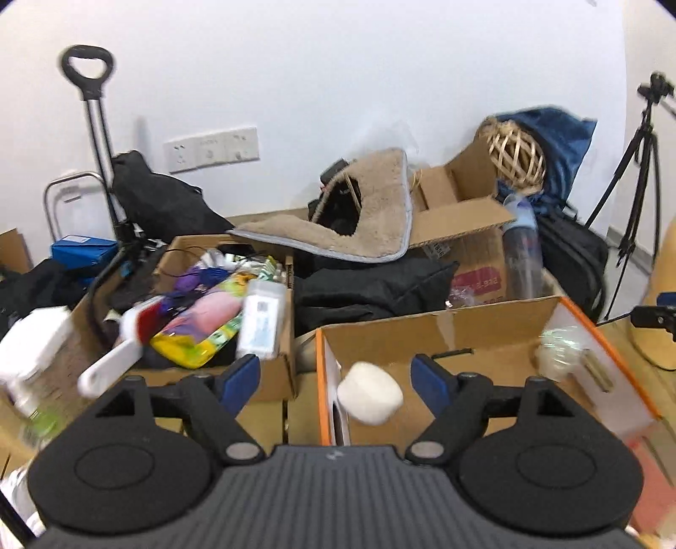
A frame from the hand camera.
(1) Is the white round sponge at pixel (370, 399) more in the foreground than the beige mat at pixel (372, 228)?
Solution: yes
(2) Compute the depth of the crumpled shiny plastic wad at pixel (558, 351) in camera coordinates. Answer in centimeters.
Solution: 29.4 centimeters
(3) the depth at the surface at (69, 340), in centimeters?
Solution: 26.9 centimeters
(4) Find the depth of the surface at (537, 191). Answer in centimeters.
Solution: 66.8 centimeters
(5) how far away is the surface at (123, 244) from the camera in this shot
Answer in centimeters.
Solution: 55.4 centimeters
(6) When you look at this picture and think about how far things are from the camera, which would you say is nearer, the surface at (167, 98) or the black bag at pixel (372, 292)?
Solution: the black bag at pixel (372, 292)
